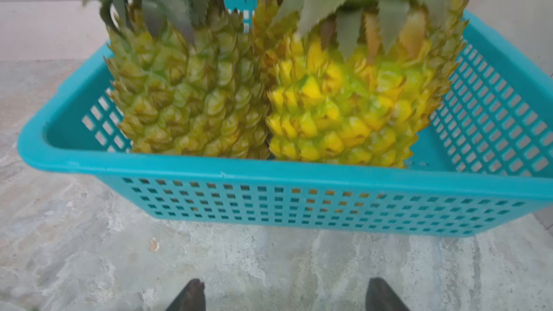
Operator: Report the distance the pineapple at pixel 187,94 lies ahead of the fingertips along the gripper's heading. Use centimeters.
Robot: 8.8 centimeters.
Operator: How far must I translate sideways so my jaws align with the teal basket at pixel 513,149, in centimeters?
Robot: 17.9 centimeters right to line up with the teal basket at pixel 513,149.
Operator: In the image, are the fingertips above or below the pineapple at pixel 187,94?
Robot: The fingertips appear below the pineapple at pixel 187,94 in the image.
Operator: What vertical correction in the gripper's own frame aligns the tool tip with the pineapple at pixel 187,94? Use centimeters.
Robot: In the gripper's frame, the vertical correction needed to align with the pineapple at pixel 187,94 is 3.7 centimeters up.
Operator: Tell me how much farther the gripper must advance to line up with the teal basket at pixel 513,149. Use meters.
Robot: It's 0.126 meters.
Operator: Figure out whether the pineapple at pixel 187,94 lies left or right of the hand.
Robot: Left, I think.
